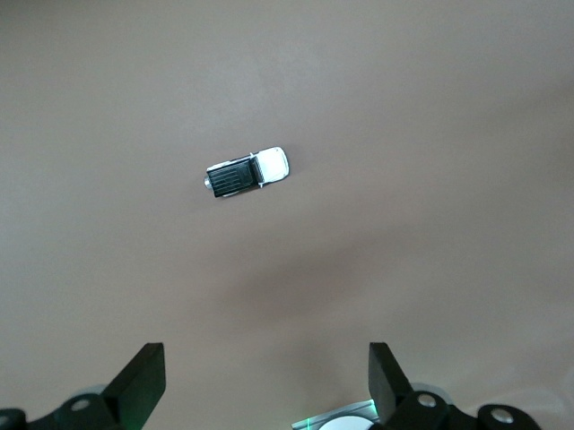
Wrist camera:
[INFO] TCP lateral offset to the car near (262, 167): 3.4 centimetres left
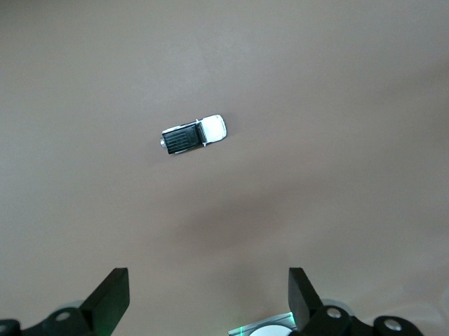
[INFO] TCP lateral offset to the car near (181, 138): 8.0 centimetres left
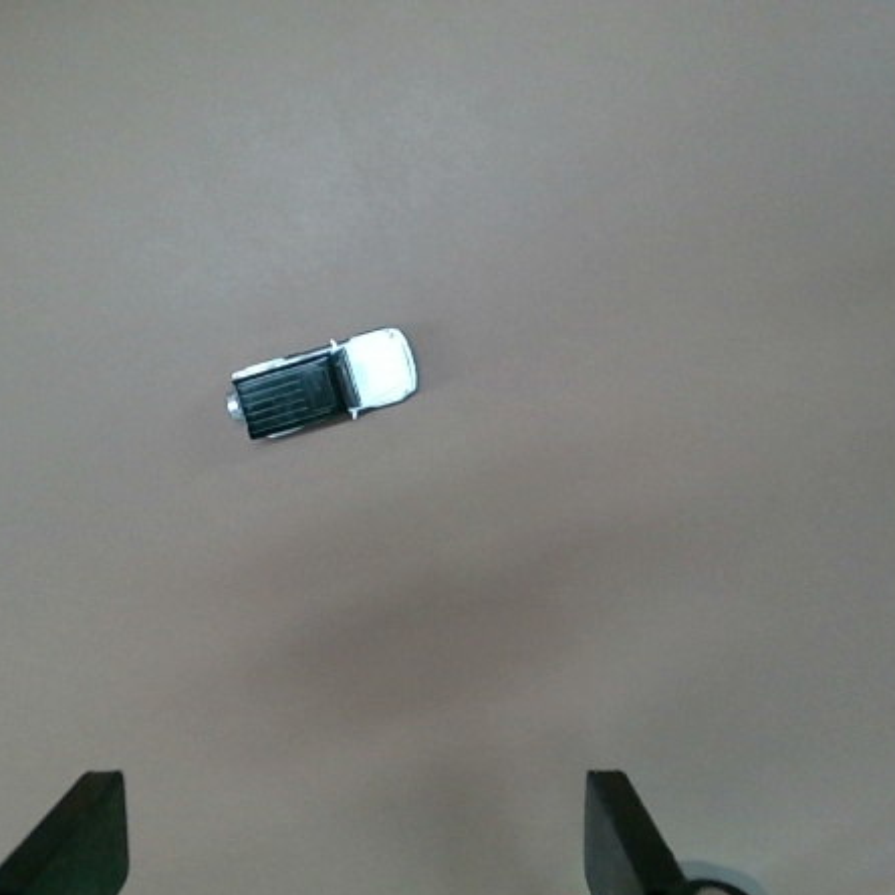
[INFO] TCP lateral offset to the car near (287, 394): 7.4 centimetres left
